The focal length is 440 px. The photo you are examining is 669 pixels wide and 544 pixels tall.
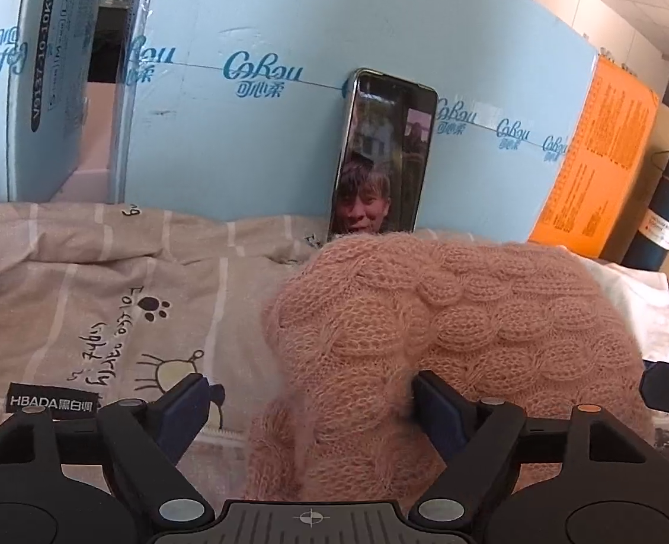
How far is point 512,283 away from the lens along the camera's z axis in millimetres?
161

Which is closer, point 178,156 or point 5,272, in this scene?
point 5,272

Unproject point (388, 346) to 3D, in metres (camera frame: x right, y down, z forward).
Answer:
(0.016, 0.022, 0.130)

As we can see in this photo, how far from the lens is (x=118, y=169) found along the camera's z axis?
10.45 inches

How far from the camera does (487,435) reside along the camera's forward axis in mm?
84

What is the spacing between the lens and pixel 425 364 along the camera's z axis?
138 millimetres

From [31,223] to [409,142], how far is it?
268mm

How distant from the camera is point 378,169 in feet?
1.052

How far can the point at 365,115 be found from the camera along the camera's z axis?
0.302m

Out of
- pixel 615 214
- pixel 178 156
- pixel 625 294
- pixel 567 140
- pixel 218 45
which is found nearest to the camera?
pixel 218 45

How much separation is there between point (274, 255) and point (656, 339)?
0.394 metres

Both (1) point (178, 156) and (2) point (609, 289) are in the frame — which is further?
(2) point (609, 289)

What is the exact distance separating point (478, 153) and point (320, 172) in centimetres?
16.7

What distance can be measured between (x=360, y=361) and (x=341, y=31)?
0.244m

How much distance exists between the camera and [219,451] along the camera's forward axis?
176 mm

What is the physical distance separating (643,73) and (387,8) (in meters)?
6.422

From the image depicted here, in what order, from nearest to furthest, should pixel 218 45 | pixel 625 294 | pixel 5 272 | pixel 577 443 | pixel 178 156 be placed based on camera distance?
1. pixel 577 443
2. pixel 5 272
3. pixel 218 45
4. pixel 178 156
5. pixel 625 294

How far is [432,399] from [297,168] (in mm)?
237

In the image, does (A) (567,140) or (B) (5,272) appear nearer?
(B) (5,272)

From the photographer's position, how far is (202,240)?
289 mm

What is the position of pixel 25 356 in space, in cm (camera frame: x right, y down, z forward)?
(-15.2, 4.2, 17.7)

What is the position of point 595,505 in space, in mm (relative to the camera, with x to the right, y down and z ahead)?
(43, 37, 55)

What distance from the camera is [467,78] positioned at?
34.6cm
